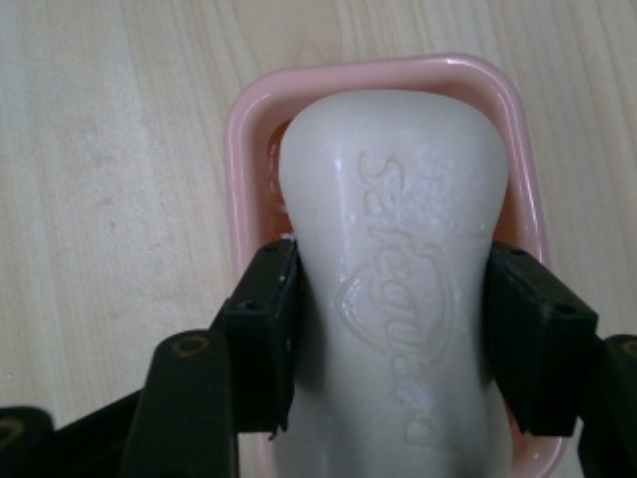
Find the depth of the spot at (626, 208). (Unit: inches)
Answer: 5.8 inches
How far off is the spot at (397, 36) from whoever took this picture? (Unit: inches)
Answer: 6.2 inches
Guess how far the spot at (66, 391) is from the lens. (Unit: inches)
Answer: 5.9 inches
For this image, determine the depth of the spot at (536, 234). (Unit: inches)
Answer: 4.6 inches
In terms of depth, which comes first from the camera: the spot at (66, 389) or the spot at (369, 411)?
Answer: the spot at (369, 411)
How far is the spot at (602, 144) from me, looking through this camera? (Unit: inches)
Answer: 5.9 inches
